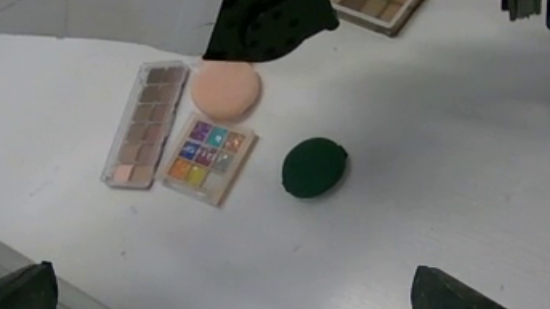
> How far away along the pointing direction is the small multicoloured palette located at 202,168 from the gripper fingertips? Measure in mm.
Around 284mm
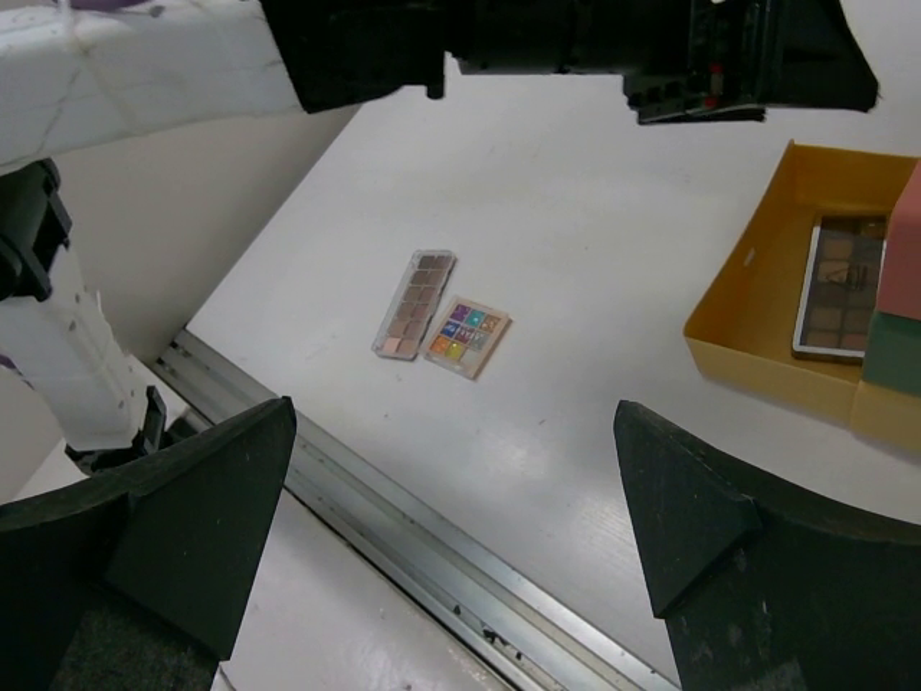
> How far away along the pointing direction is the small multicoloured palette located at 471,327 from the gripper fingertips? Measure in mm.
Around 286mm
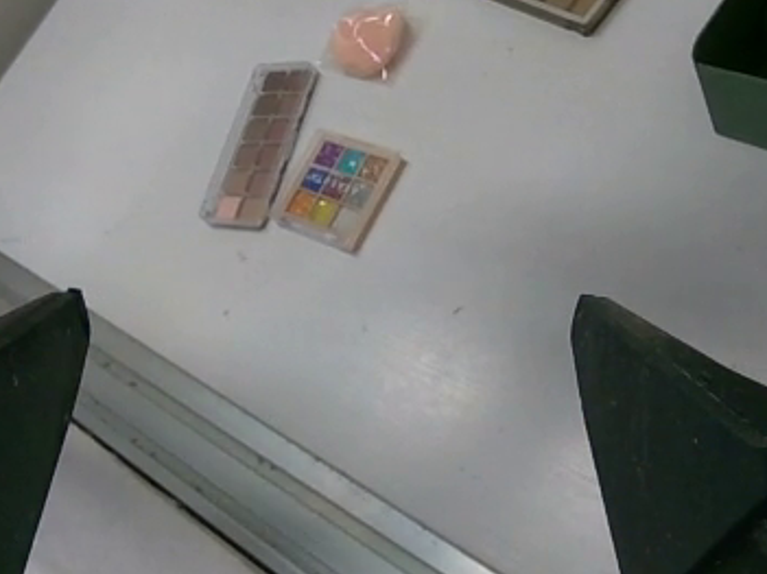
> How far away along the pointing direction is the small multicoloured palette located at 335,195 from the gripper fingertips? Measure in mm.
Around 284mm
